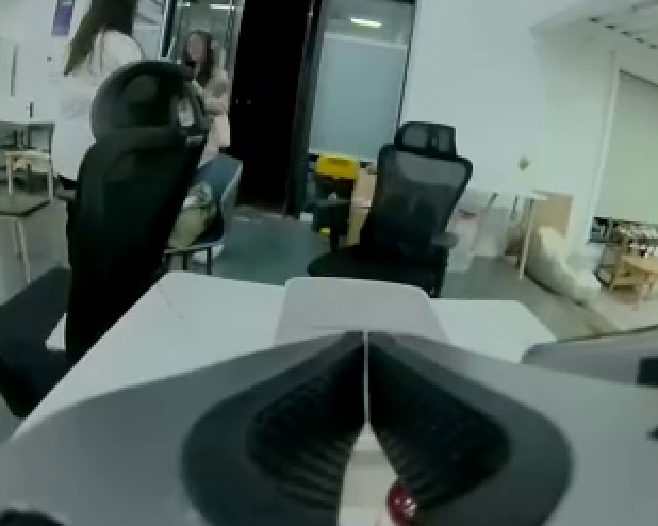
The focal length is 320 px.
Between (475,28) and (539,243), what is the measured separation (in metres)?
2.166

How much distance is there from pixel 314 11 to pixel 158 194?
2.901 metres

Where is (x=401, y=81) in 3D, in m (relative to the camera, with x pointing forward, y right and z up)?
(2.796, 0.708, 1.790)

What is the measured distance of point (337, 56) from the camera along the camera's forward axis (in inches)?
107.69

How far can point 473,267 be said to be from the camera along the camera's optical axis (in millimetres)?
2756

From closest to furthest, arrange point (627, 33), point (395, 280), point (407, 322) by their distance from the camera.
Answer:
1. point (407, 322)
2. point (395, 280)
3. point (627, 33)

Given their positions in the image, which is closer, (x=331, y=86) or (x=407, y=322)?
(x=407, y=322)

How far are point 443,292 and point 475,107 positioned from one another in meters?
1.793

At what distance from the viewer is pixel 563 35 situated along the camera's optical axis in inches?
85.50

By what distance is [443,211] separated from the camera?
1.468 m

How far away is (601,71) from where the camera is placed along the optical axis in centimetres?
228.4

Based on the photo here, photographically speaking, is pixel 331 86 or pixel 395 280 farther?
pixel 331 86

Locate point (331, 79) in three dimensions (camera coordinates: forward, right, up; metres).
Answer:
(2.837, -0.012, 1.799)

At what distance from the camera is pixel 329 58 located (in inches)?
108.26

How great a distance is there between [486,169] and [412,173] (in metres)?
1.771

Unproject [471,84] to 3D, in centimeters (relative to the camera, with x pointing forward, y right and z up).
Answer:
(251.6, 134.7, 165.1)

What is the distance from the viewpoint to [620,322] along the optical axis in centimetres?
229.4

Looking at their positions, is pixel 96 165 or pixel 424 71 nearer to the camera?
pixel 96 165

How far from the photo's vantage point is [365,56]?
272.0 cm

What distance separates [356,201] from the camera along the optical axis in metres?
2.631

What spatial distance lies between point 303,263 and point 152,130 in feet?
6.695

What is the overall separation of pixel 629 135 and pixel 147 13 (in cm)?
568.7

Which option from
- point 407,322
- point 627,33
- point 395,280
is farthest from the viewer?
point 627,33
